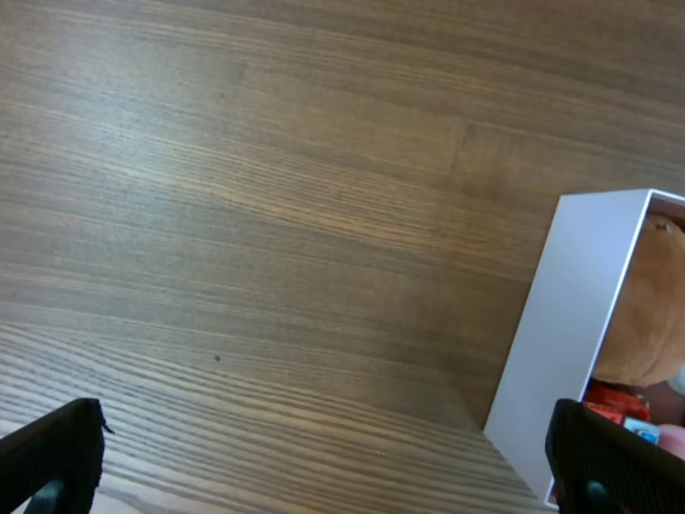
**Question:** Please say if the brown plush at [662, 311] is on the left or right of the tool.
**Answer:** right

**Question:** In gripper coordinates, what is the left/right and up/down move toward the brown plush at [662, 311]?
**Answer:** right 0.193 m; down 0.072 m

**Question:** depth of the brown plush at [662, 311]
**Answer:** 0.265 m

